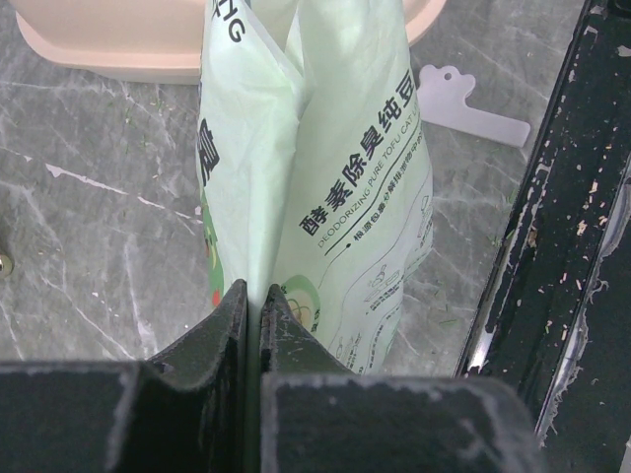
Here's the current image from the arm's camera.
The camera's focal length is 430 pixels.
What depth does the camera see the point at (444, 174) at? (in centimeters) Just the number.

36.8

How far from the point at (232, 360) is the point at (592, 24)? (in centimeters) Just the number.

42.4

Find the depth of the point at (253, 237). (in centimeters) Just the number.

12.9

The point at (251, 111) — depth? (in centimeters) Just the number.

13.2

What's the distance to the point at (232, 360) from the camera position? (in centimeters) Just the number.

8.4

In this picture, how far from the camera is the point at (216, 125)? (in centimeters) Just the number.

14.8

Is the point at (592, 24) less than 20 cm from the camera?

no

